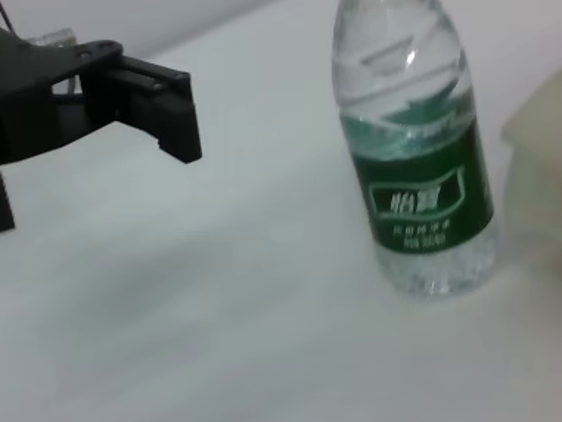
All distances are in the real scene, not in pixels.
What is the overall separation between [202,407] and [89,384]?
7.5 centimetres

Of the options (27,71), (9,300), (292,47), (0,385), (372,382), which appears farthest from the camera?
(292,47)

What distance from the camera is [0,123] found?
31.8 cm

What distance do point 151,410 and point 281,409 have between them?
0.224ft

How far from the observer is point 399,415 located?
1.266 ft

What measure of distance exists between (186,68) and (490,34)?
0.28m

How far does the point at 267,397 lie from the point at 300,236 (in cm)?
13.3

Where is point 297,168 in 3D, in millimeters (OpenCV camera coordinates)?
(11, -28, 598)

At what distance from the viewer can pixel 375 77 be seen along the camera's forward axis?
1.279 feet

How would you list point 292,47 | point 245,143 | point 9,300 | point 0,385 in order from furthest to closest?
point 292,47 > point 245,143 > point 9,300 > point 0,385

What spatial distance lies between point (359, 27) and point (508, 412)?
17.2cm

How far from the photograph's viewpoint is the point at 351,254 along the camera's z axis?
1.629ft

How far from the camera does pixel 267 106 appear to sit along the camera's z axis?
2.275 feet

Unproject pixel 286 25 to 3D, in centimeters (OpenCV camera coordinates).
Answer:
(0.5, -16.9, 82.9)

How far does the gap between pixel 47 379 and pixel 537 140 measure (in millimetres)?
282

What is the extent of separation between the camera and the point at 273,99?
2.301ft

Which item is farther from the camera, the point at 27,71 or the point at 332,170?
the point at 332,170

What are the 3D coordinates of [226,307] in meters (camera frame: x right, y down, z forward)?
(-0.030, 0.053, 0.488)

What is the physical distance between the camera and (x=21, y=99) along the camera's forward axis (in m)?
0.32

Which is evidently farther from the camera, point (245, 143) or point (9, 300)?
point (245, 143)

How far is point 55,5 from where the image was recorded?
825mm

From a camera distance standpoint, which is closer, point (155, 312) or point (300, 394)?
point (300, 394)

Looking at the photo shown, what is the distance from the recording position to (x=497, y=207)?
0.50m
